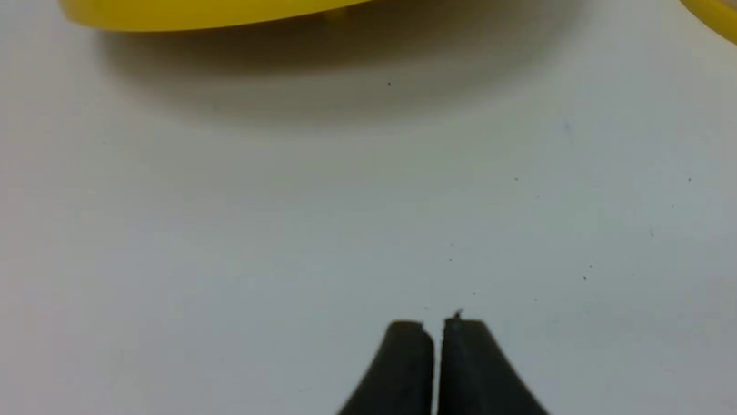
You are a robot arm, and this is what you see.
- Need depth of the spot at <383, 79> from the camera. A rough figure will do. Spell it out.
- Thirty-nine centimetres.
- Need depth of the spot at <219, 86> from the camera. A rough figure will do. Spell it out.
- Forty centimetres.
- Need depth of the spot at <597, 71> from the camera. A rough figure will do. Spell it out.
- Thirty-eight centimetres.
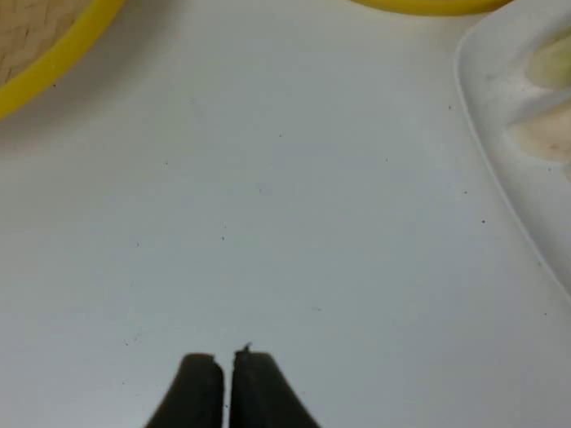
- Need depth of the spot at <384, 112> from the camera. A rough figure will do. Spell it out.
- Forty-four centimetres.
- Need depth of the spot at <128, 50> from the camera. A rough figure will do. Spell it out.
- Forty-five centimetres.
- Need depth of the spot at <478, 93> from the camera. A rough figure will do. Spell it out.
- Forty-two centimetres.
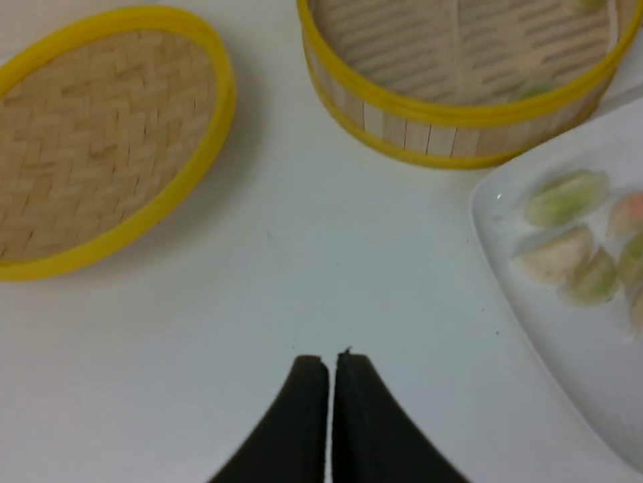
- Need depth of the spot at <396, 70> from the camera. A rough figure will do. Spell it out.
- Forty-seven centimetres.
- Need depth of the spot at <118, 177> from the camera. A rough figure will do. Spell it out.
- Forty-five centimetres.
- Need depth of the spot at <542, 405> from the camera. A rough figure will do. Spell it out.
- Forty centimetres.
